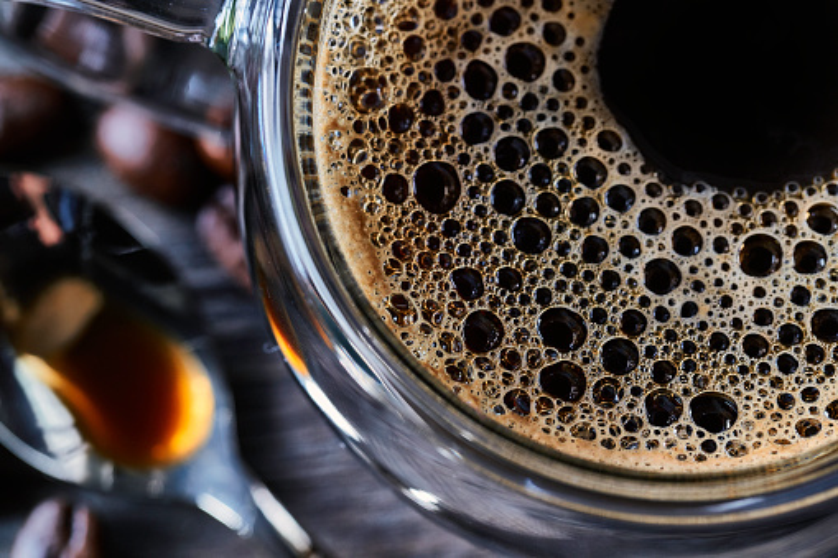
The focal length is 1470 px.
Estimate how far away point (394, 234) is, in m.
0.10
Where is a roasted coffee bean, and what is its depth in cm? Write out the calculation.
Pixel: (152, 158)
Edge pixels: (99, 119), (204, 196)
Apparent size = √((204 − 99)² + (196 − 119)²) = 130 px
Physical size ≈ 1.1 cm
Distance = focal length × physical size ÷ apparent size = 1470 × 1.1 ÷ 130 = 12.4 cm
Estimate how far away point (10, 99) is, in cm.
12.3
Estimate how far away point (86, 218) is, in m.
0.12
